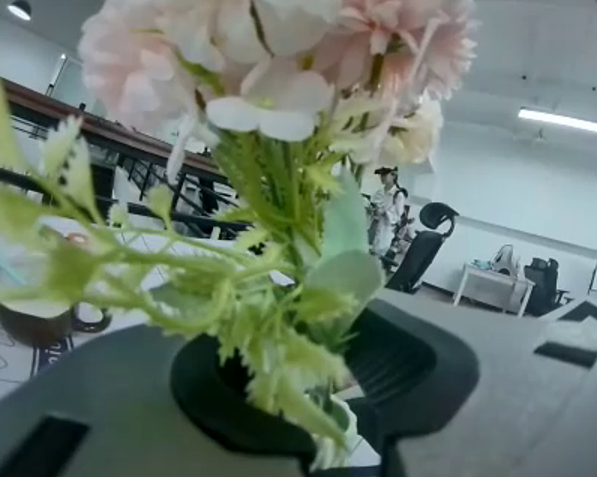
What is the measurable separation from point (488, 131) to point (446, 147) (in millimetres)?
872

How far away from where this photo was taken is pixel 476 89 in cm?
233.2

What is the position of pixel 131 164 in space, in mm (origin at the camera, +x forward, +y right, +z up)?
(3847, -3370, 1282)

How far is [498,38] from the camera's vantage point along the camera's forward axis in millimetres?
1331

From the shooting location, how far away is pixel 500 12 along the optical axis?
3.324 ft

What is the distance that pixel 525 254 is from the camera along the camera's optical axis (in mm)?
2683

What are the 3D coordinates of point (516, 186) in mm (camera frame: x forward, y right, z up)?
(2732, 3618, 639)

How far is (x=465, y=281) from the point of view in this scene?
2.804 m

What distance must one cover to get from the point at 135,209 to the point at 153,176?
2.877 meters

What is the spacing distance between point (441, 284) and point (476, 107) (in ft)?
9.986

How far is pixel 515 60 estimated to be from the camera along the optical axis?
1.498m

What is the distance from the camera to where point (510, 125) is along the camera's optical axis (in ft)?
8.499

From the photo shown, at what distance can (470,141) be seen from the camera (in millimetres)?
3146

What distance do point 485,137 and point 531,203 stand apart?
1433mm

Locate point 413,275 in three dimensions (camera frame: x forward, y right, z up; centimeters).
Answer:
(119.2, 62.7, -22.7)

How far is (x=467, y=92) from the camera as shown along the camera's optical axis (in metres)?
2.391
